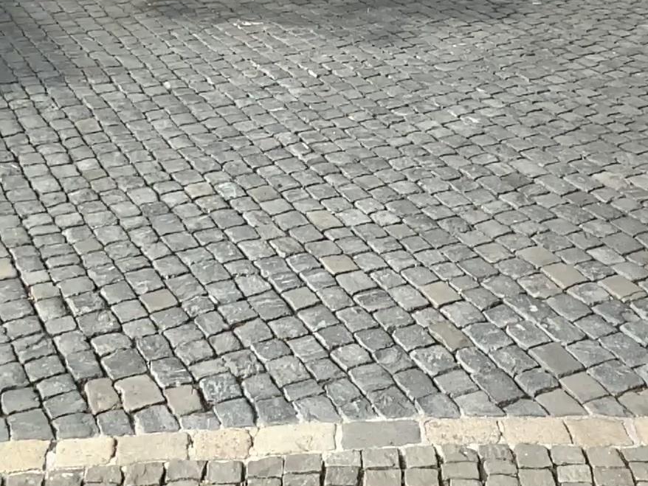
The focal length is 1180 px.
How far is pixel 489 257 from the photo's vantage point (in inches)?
188

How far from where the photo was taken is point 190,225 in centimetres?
499

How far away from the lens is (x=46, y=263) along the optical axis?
185 inches

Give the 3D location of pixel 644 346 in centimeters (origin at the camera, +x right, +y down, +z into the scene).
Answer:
(114, 37, 419)

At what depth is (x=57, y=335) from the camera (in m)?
4.24

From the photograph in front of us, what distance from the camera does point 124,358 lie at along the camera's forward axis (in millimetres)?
4130

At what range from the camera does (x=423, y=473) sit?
355 cm

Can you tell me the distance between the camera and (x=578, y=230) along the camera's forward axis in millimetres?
4969

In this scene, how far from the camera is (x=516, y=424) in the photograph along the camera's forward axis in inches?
150

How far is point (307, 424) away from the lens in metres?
3.80
